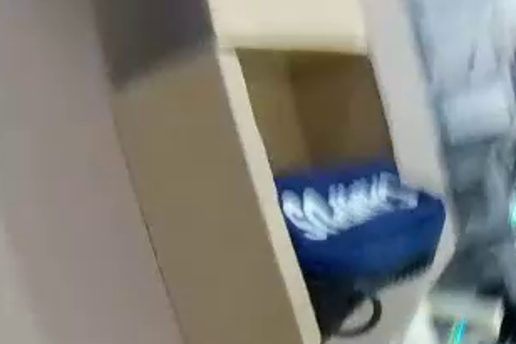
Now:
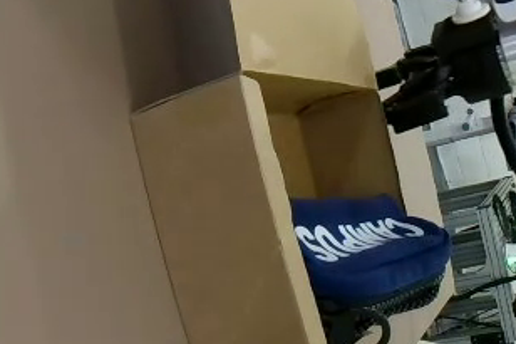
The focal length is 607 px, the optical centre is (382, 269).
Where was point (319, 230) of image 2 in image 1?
[308, 206]
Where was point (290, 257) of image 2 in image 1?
[277, 240]
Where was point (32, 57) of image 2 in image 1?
[2, 43]
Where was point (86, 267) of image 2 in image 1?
[66, 257]
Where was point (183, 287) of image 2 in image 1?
[169, 270]
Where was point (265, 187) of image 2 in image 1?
[248, 166]
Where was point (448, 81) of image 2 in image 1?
moved
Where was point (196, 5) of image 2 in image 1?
out of view
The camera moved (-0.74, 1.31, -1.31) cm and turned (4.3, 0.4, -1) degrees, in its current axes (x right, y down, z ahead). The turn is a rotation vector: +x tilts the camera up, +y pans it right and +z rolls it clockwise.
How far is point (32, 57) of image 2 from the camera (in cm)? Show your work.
Match in image 1: (2, 43)
Lens distortion: too large to triangulate
Depth by eye ≈ 27.0 cm
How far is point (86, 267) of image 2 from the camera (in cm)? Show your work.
Match in image 1: (66, 257)
Lens distortion: too large to triangulate
Depth by eye ≈ 29.6 cm
